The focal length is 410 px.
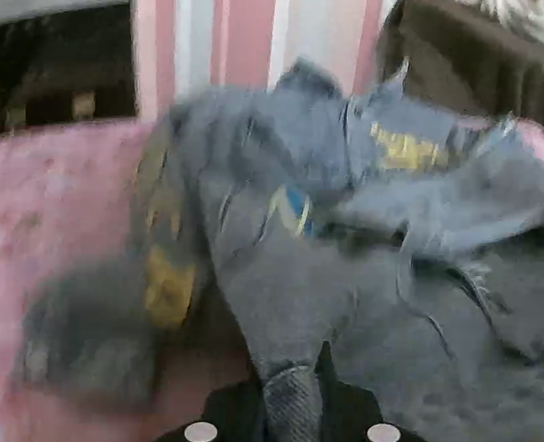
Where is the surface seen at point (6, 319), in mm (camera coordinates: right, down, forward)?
(-204, 70, 261)

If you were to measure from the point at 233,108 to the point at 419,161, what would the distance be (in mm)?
238

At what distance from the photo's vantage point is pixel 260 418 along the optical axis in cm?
8.5

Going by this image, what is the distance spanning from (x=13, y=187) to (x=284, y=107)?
1.071ft

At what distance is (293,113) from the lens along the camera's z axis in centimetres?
45.0

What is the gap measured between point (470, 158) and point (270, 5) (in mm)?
674

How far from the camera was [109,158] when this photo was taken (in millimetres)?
470

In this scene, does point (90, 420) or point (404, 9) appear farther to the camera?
point (404, 9)

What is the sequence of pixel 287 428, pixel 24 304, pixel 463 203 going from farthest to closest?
pixel 463 203 → pixel 24 304 → pixel 287 428

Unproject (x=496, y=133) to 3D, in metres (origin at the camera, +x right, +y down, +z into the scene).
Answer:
(0.302, -0.124, 0.493)

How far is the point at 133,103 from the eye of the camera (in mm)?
681

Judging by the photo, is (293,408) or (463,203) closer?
(293,408)

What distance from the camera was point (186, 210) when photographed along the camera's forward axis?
0.266 m

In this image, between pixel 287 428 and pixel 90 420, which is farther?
pixel 90 420

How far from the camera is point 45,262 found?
31.7 centimetres

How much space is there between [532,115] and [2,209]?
884 millimetres

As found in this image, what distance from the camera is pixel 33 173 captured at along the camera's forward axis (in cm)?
43.6

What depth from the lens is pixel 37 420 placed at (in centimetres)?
20.1

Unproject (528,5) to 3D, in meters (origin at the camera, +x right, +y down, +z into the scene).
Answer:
(0.592, -0.527, 0.739)

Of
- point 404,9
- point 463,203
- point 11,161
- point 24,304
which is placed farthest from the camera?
point 404,9

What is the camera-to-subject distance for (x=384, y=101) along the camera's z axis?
51.7 cm

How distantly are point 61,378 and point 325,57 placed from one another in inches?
39.11

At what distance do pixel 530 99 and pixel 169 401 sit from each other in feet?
2.620
